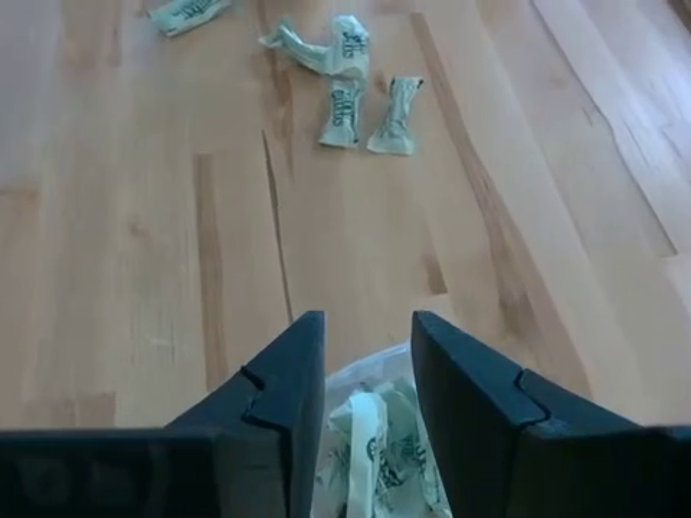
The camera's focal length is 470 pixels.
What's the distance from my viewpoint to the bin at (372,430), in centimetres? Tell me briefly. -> About 17.2 cm.
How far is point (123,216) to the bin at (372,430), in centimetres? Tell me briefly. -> Around 18.4 cm.
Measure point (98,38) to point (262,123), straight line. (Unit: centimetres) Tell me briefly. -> roughly 13.7 cm
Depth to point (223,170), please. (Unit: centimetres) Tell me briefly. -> 28.0 cm from the camera.
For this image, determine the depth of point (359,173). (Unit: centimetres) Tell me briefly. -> 28.6 cm from the camera.
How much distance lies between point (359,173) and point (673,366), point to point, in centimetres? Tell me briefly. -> Looks like 20.1 cm.
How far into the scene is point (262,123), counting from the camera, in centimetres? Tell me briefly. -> 29.7 cm from the camera.
